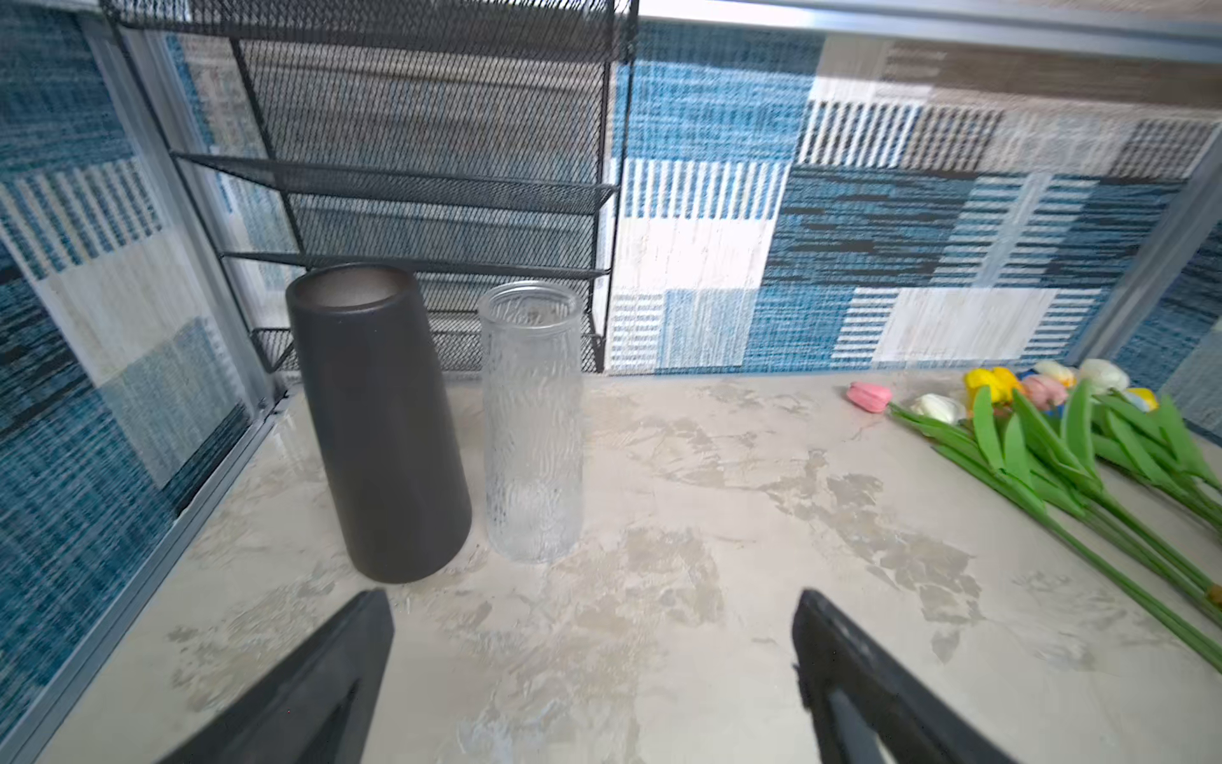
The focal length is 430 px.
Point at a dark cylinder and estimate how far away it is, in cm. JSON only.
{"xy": [371, 370], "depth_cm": 24.4}
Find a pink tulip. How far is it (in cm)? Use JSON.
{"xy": [1046, 391], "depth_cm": 48.8}
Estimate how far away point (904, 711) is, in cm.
6.6
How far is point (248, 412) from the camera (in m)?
0.53
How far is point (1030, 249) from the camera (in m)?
0.59
